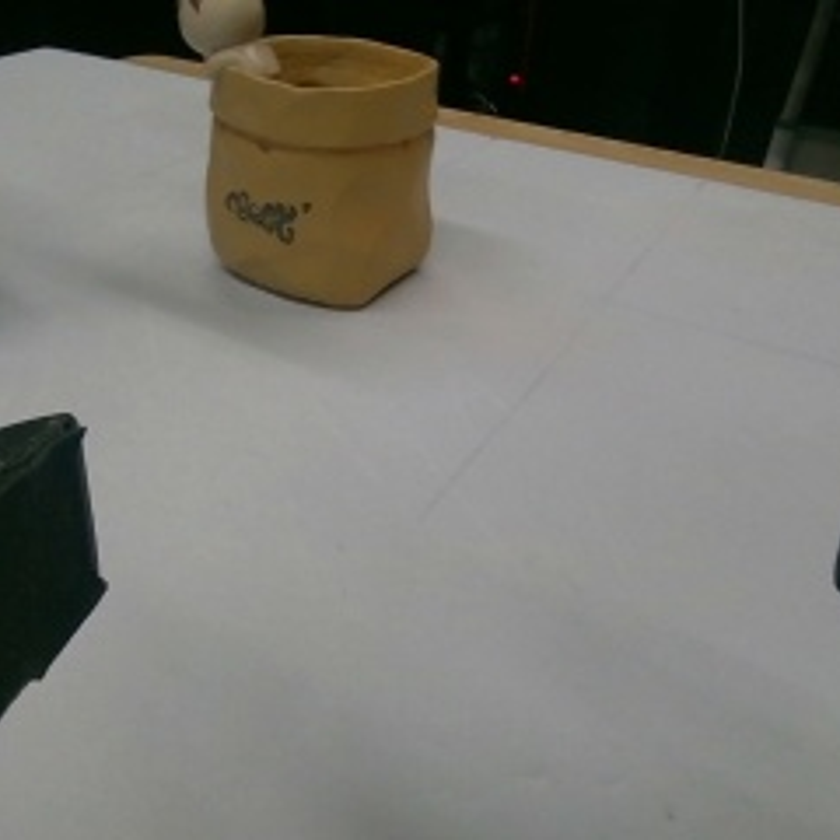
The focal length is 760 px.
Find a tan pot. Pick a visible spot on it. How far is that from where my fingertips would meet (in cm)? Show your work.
Where the fingertips would meet: pixel (461, 463), depth ≈ 11.2 cm
Tan pot: pixel (323, 131), depth ≈ 23.7 cm
Forward = object depth - fingertip depth = 23.7 - 11.2 = 12.5 cm
Right of the fingertips ≈ -3.3 cm
Down from the fingertips ≈ -9.7 cm
Total distance = √(forward² + right² + down²) = √(12.5² + (-3.3)² + (-9.7)²) = 16.2 cm
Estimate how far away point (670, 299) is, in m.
0.29
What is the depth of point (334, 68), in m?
0.28
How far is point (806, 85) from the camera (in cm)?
142.0
